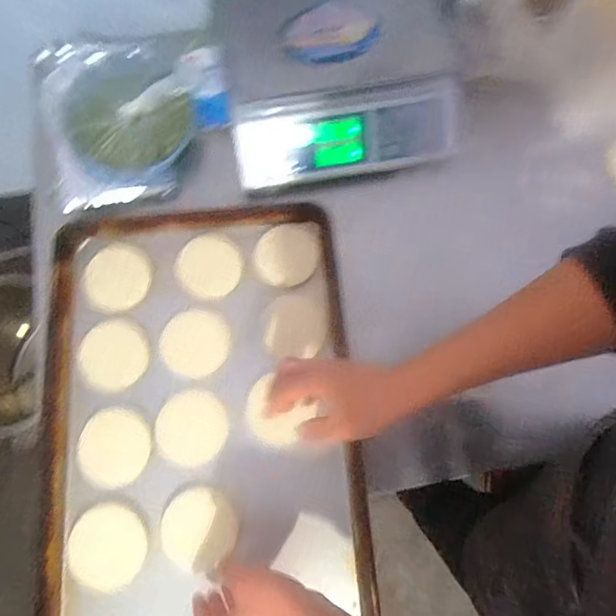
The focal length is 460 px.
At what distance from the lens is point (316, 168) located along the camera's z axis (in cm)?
67.3

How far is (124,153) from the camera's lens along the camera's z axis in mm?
671

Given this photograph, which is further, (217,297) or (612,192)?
(612,192)

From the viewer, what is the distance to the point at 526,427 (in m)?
0.638

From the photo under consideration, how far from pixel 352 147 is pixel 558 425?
484mm

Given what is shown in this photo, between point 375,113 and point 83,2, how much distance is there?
0.570 m

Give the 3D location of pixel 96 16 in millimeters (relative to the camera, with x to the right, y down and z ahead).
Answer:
(-383, -529, 789)

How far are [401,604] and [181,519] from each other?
3.096ft

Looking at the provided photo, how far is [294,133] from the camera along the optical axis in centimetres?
66.5

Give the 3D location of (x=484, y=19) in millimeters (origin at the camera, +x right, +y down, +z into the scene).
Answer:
(267, -438, 675)

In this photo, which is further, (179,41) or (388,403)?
(179,41)

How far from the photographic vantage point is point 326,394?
18.13 inches

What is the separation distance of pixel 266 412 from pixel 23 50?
32.74 inches

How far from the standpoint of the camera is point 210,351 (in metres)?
0.638

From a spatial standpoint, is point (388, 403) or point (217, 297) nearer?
point (388, 403)

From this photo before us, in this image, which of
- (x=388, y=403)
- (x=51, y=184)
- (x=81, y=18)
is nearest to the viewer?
(x=388, y=403)

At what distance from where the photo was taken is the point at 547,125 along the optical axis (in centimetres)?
74.5

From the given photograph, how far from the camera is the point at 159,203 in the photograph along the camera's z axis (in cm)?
67.4

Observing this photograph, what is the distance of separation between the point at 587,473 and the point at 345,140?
51.1 centimetres

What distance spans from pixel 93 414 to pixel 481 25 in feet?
2.621

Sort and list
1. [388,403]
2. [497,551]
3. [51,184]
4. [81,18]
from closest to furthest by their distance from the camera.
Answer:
1. [388,403]
2. [497,551]
3. [51,184]
4. [81,18]

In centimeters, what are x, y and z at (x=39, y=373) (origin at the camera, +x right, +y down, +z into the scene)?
(-40.2, 9.8, 67.8)

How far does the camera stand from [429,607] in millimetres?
1286
